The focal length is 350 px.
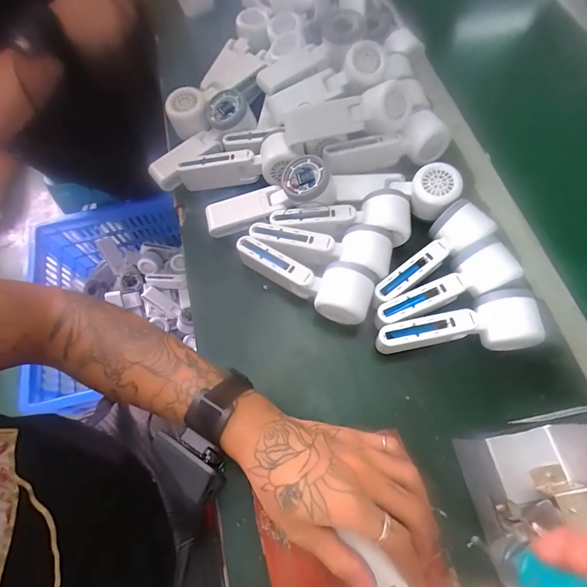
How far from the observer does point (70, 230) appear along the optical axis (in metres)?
0.842

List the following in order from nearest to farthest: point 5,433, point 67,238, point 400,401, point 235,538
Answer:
point 5,433, point 235,538, point 400,401, point 67,238

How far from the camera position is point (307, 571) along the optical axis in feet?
0.927

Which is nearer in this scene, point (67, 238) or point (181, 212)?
point (181, 212)

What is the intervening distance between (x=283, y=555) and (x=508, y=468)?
7.70 inches

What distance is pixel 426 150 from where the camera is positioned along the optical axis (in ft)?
1.499

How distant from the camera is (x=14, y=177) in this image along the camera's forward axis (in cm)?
107.5

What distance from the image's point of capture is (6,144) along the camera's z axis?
648 millimetres

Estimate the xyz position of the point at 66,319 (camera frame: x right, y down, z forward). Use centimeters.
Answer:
(-20.5, 2.3, 31.4)

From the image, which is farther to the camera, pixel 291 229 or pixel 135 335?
pixel 291 229

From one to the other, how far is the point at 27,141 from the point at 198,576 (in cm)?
77.6

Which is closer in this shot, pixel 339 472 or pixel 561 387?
pixel 339 472

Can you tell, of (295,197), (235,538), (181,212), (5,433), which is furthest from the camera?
(181,212)

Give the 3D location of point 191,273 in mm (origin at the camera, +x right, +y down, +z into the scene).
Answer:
(-138, -28, 468)

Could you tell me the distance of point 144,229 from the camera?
917mm

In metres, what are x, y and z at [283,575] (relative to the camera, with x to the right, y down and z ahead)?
(-0.008, 0.231, 0.284)

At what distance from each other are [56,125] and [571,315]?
2.748 ft

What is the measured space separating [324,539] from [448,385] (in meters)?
0.200

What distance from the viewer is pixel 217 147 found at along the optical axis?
0.458 m

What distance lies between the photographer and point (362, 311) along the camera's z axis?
37.7 centimetres

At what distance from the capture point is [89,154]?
2.258ft

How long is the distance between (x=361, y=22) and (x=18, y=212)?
123.8 cm

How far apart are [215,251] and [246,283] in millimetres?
61
